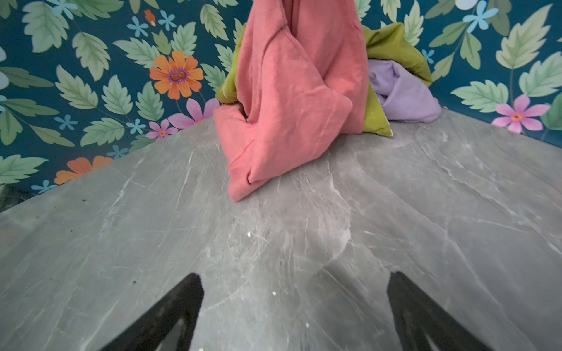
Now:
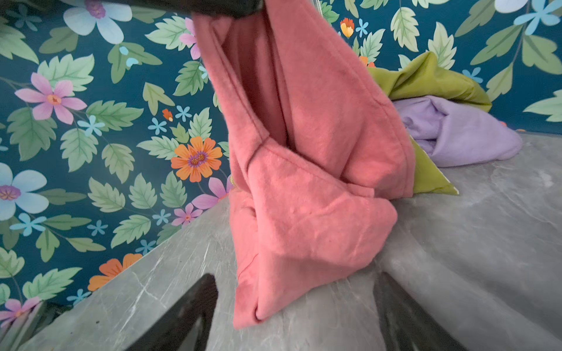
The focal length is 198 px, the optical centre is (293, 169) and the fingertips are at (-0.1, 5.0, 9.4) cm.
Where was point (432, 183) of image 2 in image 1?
[377, 122]
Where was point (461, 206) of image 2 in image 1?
[391, 147]
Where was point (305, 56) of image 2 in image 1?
out of view
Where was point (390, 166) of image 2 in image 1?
[352, 84]
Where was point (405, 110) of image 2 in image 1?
[373, 67]
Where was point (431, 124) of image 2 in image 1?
[388, 82]
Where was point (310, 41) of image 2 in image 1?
out of view
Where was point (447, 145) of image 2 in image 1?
[394, 100]
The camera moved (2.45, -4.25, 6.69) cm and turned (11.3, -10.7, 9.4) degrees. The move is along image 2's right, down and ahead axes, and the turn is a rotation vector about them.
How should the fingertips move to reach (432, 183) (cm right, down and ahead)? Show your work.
Same point in image 1: (377, 122)
Lens distortion: small, but non-square pixels can throw off triangulation
Estimated depth ≈ 22.1 cm
Right of the camera = (x − centre x) × depth ÷ focal length = (432 − 293) × 22.1 ÷ 198 = 15.5 cm
Down from the camera = (y − centre y) × depth ÷ focal length = (183 − 169) × 22.1 ÷ 198 = 1.6 cm
From the fingertips = (right, down, depth) − fingertips = (15.5, 1.6, 22.1) − (-0.1, 5.0, 9.4) = (15.6, -3.4, 12.7) cm
Between the fingers? no
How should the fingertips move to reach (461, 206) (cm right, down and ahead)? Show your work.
Same point in image 1: (391, 147)
Lens distortion: small, but non-square pixels can throw off triangulation
Estimated depth ≈ 21.6 cm
Right of the camera ≈ 18.3 cm
Down from the camera ≈ 3.8 cm
From the fingertips = (right, down, depth) − fingertips = (18.3, 3.8, 21.6) − (-0.1, 5.0, 9.4) = (18.4, -1.2, 12.2) cm
Between the fingers? no
